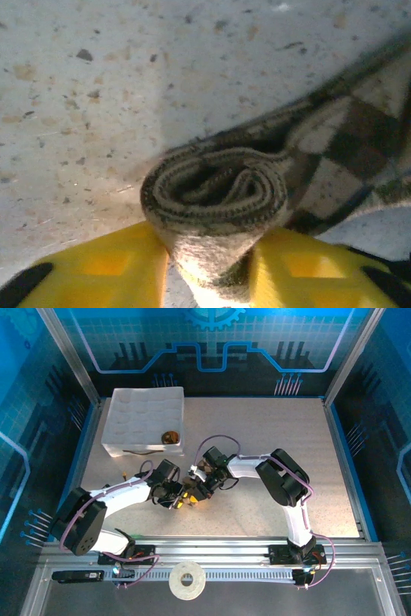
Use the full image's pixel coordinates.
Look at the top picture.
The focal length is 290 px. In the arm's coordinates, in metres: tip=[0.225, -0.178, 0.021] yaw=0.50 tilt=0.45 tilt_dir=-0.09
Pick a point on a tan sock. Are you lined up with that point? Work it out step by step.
Tan sock: pixel (213, 192)
Going straight down, the gripper lands at: (206, 234)
Error right in the image ~ 0.002 m
Error up in the image ~ 0.022 m
Image right, in the arm's axes = (cos(yaw), sin(yaw)) = (cos(0.50), sin(0.50)) = (0.878, 0.479)
Image up, in the arm's axes = (-sin(yaw), cos(yaw)) = (-0.479, 0.878)
Move = error right * image right + error up * image up = 0.002 * (0.878, 0.479) + 0.022 * (-0.479, 0.878) = (-0.009, 0.020) m
Target = tip + move = (0.225, -0.178) + (-0.009, 0.020) = (0.216, -0.158) m
Length of the move = sqrt((-0.009)**2 + 0.020**2) = 0.022 m
Lined up (within 0.02 m)? 0.022 >= 0.02, so no
